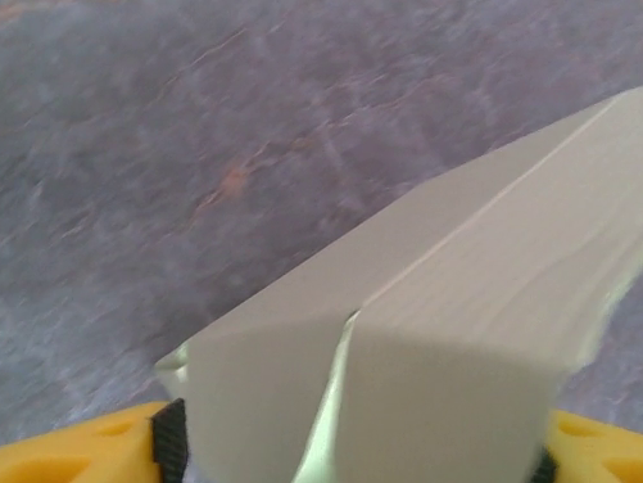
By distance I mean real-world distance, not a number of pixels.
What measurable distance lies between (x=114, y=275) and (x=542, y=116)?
34.0 cm

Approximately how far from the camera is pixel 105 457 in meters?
0.070

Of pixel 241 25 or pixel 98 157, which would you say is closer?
pixel 98 157

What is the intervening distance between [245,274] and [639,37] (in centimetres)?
53.9

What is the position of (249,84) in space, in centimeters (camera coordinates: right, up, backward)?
(-3.6, 8.0, -25.7)

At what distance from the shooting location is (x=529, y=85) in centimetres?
39.5

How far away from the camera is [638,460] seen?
7.0 cm

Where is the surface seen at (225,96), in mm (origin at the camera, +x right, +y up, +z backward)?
(-47, 71, -248)

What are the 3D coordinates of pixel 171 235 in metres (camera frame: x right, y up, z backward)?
(-0.064, 0.002, -0.219)

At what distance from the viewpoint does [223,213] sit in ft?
0.768

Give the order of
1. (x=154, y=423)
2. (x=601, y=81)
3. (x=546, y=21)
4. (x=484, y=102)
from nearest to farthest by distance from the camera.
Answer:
(x=154, y=423) → (x=484, y=102) → (x=546, y=21) → (x=601, y=81)

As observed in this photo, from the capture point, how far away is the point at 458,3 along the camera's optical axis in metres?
0.369

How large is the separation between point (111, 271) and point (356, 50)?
0.192m

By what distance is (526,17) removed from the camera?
41.7 cm

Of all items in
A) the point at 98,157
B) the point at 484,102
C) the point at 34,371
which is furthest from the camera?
the point at 484,102

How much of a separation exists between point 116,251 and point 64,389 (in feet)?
0.181

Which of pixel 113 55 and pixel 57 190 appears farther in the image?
pixel 113 55

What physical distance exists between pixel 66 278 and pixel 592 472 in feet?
0.610

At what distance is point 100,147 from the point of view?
21.2cm

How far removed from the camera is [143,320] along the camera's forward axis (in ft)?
0.672

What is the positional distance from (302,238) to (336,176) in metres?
0.043

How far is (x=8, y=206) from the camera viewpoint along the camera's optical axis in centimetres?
19.0
